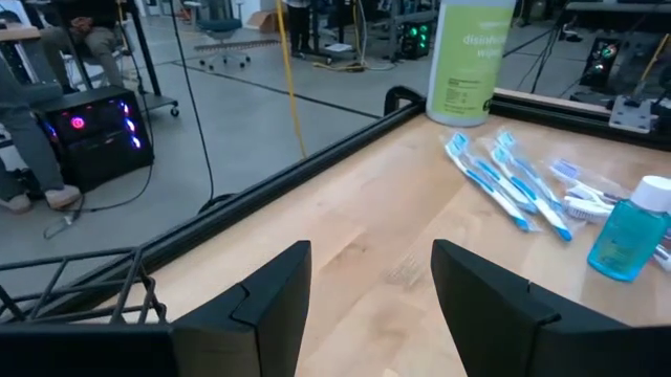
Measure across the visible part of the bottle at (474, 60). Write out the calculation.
True size ~ 10.2 cm
Endpoints: (433, 54), (499, 65)
Apparent size = sqrt((499 - 433)**2 + (65 - 54)**2) = 67 px
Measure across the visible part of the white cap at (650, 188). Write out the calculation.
True size ~ 2.6 cm
Endpoints: (650, 176), (650, 211)
Apparent size = 211 - 176 = 35 px
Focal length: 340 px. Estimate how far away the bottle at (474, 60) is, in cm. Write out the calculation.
Depth = focal length * true size / apparent size = 340 * 10.2 / 67 = 51.8 cm
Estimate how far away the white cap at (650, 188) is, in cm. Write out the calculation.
Depth = focal length * true size / apparent size = 340 * 2.6 / 35 = 25.3 cm
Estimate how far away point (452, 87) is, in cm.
54.1
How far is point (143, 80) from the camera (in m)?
3.18
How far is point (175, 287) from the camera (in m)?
0.28
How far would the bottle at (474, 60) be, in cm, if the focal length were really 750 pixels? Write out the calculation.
Depth = focal length * true size / apparent size = 750 * 10.2 / 67 = 114.2 cm
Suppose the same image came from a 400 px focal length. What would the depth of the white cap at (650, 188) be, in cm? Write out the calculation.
Depth = focal length * true size / apparent size = 400 * 2.6 / 35 = 29.7 cm
